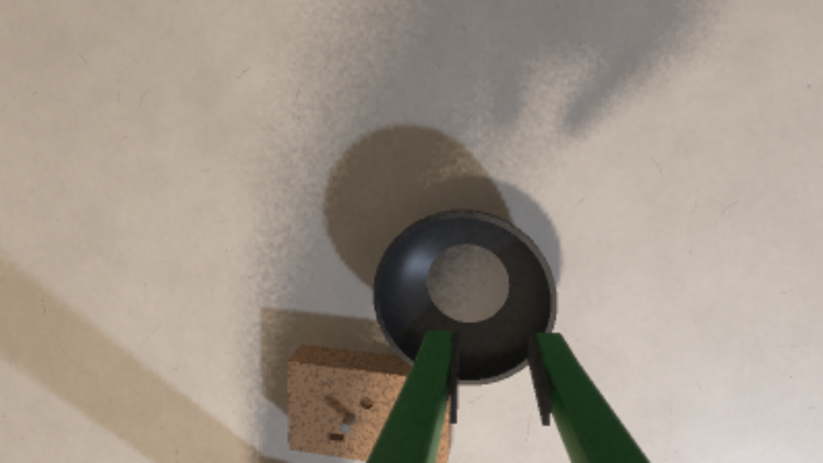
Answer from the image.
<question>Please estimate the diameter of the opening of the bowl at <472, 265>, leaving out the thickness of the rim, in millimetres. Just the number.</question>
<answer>107</answer>
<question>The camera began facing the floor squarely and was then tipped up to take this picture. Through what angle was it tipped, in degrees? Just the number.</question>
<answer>19</answer>
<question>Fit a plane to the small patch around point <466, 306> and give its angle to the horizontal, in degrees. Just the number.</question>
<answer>0</answer>
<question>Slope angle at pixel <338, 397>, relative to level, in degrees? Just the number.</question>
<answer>0</answer>
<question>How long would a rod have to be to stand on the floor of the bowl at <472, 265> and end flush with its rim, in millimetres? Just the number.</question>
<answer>31</answer>
